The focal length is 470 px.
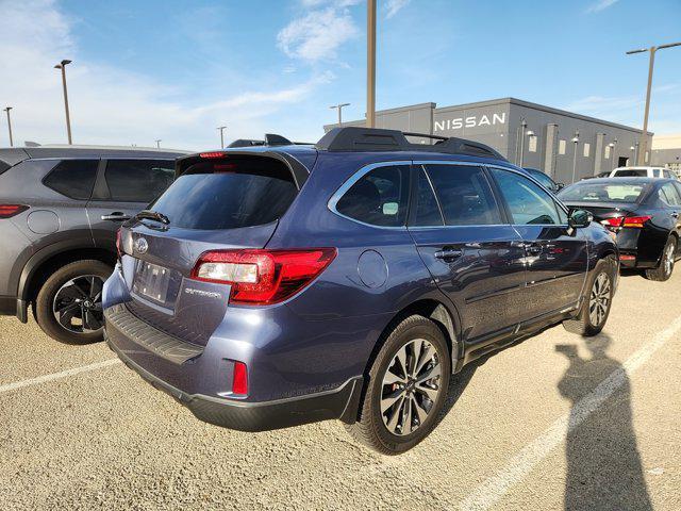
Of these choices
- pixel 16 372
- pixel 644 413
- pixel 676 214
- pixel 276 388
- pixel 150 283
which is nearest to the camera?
pixel 276 388

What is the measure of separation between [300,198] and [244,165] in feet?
1.60

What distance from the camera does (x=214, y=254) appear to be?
6.91 ft

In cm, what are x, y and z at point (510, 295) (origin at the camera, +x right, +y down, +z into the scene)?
(119, 28, 327)

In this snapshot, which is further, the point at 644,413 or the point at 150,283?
the point at 644,413

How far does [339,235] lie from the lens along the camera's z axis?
7.38ft

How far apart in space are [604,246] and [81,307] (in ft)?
16.1

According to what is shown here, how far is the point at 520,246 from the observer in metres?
3.35

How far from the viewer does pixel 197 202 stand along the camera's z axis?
2.51 metres

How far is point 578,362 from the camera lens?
3961 millimetres

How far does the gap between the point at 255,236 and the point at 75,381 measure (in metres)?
2.37

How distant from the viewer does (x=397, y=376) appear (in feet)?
8.37

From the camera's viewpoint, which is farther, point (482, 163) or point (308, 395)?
point (482, 163)

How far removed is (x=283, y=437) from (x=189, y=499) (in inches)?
27.0

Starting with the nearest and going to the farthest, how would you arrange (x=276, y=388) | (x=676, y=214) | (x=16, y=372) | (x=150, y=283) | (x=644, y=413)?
(x=276, y=388)
(x=150, y=283)
(x=644, y=413)
(x=16, y=372)
(x=676, y=214)

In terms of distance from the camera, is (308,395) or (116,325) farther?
(116,325)

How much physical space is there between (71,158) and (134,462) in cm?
296

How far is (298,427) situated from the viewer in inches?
115

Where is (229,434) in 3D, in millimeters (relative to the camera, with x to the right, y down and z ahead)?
(-675, 1088, 2826)

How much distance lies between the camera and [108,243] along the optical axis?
13.7ft

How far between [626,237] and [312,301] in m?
5.83

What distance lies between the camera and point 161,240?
2416 millimetres

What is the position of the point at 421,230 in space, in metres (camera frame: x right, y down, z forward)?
(0.47, -0.14, 2.67)
